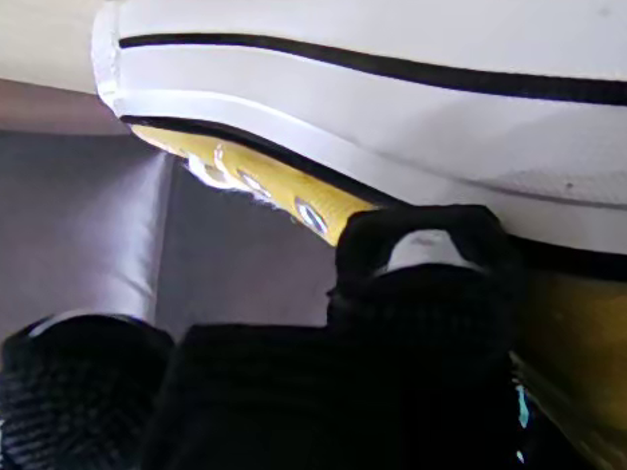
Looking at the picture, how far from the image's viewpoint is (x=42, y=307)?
0.51 metres

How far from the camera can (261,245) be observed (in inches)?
22.71

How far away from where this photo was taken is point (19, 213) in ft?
1.64

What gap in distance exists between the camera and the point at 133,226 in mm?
533

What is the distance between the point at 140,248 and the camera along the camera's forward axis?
535 millimetres

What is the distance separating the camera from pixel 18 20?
286mm

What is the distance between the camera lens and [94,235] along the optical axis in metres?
0.52

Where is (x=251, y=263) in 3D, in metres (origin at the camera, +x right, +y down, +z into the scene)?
(-0.046, 0.021, 0.572)

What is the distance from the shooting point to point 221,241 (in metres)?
0.56

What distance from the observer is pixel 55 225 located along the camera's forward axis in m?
0.51

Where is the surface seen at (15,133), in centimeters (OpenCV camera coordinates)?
(-19.3, -6.7, 49.4)
